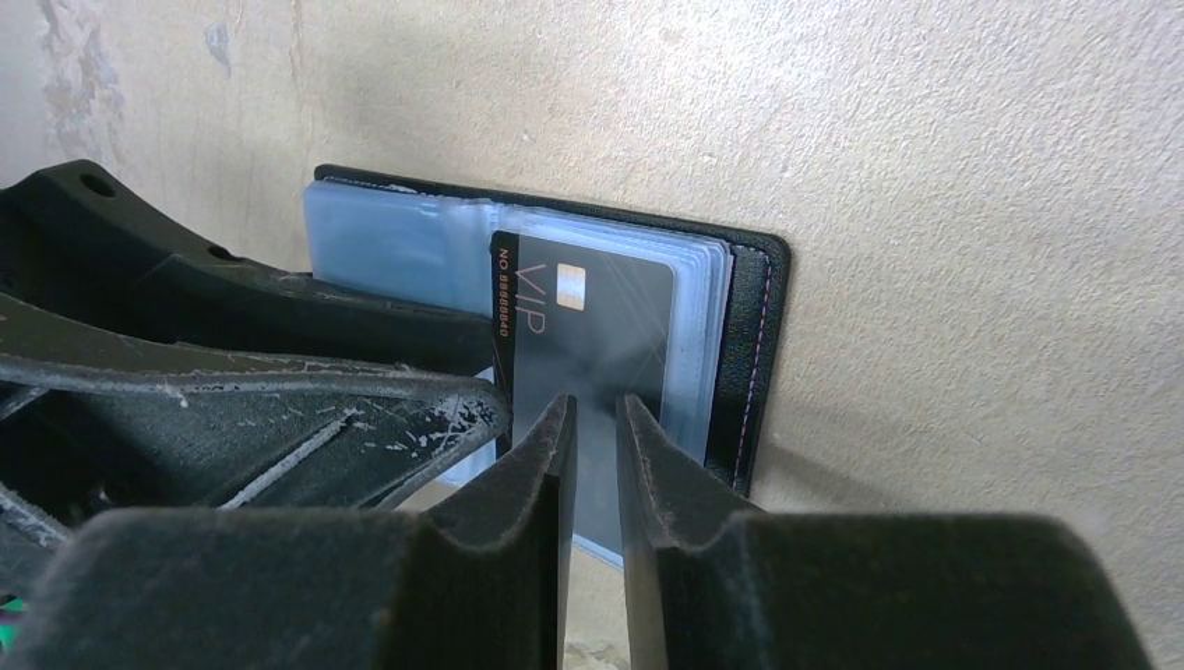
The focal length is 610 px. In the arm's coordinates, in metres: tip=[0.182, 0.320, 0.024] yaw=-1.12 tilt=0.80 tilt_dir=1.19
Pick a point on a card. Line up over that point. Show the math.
Card: at (601, 309)
Spot straight below the gripper: (612, 397)
Offset right in the picture: about -0.003 m
Offset up in the picture: about 0.023 m
Picture right, in the arm's axes = (cos(yaw), sin(yaw)) = (cos(-1.12), sin(-1.12)) = (0.436, -0.900)
Picture up, in the arm's axes = (-sin(yaw), cos(yaw)) = (0.900, 0.436)
Move = offset right * picture right + offset up * picture up = -0.003 * (0.436, -0.900) + 0.023 * (0.900, 0.436) = (0.019, 0.013) m
Target = tip + move = (0.182, 0.320) + (0.019, 0.013) = (0.201, 0.333) m
Length of the move = sqrt(0.019^2 + 0.013^2) = 0.023 m
Already lined up (within 0.02 m)? 0.023 >= 0.02, so no
